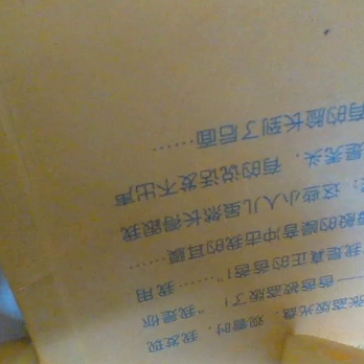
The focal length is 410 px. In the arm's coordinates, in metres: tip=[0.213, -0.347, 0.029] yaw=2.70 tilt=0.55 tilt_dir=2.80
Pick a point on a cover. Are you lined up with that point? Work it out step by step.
Cover: at (236, 111)
Spot straight below the gripper: (164, 354)
Gap right in the image: about 0.007 m
Gap up in the image: about 0.056 m
Image right, in the arm's axes = (cos(yaw), sin(yaw)) = (cos(2.70), sin(2.70)) = (-0.904, 0.427)
Image up, in the arm's axes = (-sin(yaw), cos(yaw)) = (-0.427, -0.904)
Move = gap right * image right + gap up * image up = 0.007 * (-0.904, 0.427) + 0.056 * (-0.427, -0.904) = (-0.030, -0.048) m
New position = tip + move = (0.213, -0.347) + (-0.030, -0.048) = (0.183, -0.395) m
Length of the move = sqrt((-0.030)^2 + (-0.048)^2) = 0.057 m
Lined up (within 0.02 m)? 0.057 >= 0.02, so no
